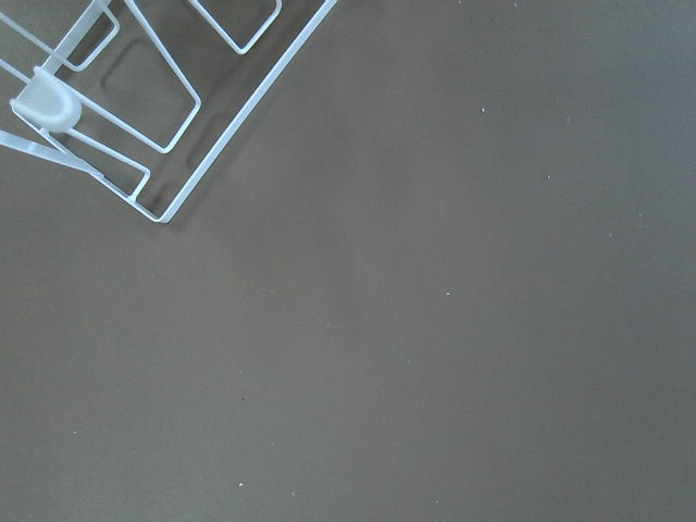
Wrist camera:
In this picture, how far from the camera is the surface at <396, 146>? The range from the camera to the surface at <396, 146> is 35.5cm.
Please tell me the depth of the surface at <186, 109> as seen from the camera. The estimated depth of the surface at <186, 109> from the camera is 35.5cm.
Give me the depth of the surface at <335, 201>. The distance between the lens and the surface at <335, 201> is 35.6cm.
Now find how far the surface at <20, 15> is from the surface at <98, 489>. The segment joining the surface at <98, 489> and the surface at <20, 15> has a length of 34.0cm.
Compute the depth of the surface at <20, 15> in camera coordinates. From the viewpoint of this photo, the surface at <20, 15> is 35.2cm away.
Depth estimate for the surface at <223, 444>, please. From the lens, the surface at <223, 444> is about 36.0cm away.
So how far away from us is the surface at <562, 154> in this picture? Measured from the camera, the surface at <562, 154> is 35.5cm away.
